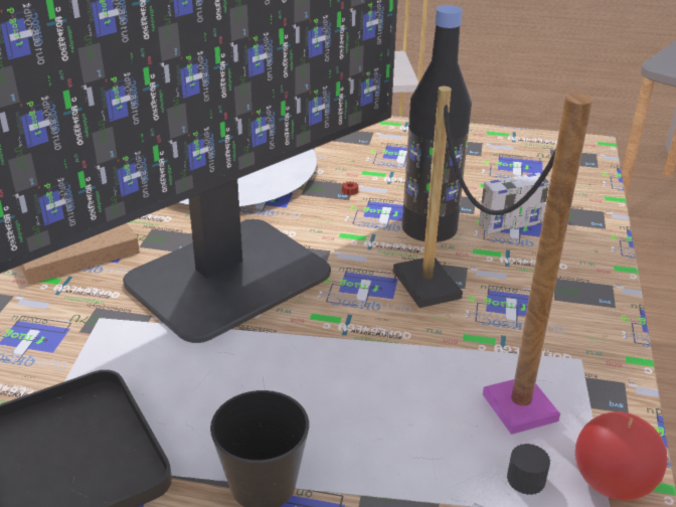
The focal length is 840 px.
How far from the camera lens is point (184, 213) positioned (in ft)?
3.83

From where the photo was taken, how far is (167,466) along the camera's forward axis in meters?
0.77

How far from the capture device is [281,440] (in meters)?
0.78

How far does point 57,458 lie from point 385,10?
2.071 feet

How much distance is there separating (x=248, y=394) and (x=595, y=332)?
1.410 ft

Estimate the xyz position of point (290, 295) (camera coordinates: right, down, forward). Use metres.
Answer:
(-0.057, 0.050, 1.001)

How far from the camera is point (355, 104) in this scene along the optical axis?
3.457 ft

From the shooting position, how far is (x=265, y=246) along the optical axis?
1.08 m

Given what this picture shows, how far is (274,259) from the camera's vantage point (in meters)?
1.06

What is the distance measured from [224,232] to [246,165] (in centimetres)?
9.1

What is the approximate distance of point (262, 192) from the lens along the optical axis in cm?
119.6

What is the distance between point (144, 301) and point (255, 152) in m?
0.22

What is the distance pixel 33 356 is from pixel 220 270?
0.796 feet

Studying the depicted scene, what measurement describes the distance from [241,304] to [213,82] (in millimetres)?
260

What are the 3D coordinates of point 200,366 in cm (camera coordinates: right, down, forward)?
(-14.9, 12.3, 90.5)

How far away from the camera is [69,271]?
1.04 m

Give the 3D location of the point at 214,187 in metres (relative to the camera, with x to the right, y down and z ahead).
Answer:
(-0.141, -0.075, 0.954)

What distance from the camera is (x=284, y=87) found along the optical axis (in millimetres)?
959
